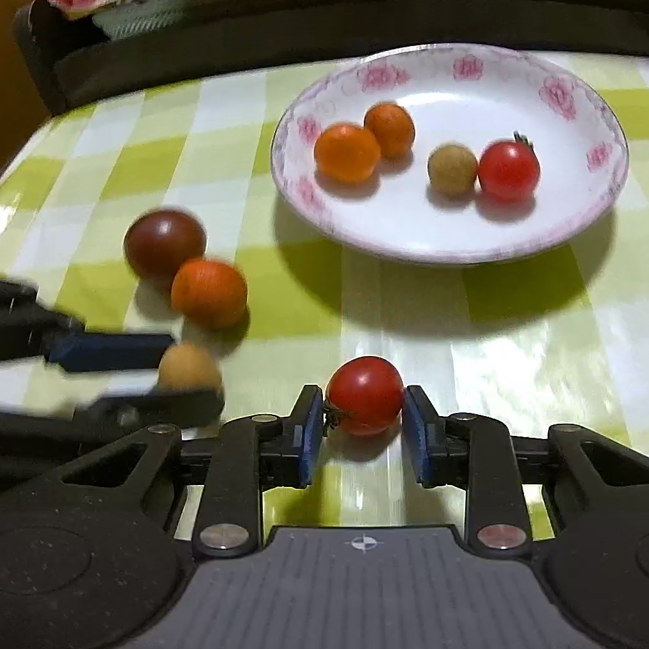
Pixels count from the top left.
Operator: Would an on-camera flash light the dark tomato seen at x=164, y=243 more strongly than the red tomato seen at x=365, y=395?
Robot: no
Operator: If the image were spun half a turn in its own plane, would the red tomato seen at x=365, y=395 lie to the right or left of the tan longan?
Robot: left
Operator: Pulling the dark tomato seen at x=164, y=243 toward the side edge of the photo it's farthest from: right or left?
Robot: right
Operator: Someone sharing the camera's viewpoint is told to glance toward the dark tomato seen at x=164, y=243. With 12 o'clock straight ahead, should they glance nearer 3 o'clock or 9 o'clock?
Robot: 9 o'clock
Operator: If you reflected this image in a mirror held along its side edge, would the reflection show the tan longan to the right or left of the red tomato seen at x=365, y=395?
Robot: right
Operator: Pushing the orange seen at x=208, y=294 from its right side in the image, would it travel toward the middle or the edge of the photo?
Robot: the edge
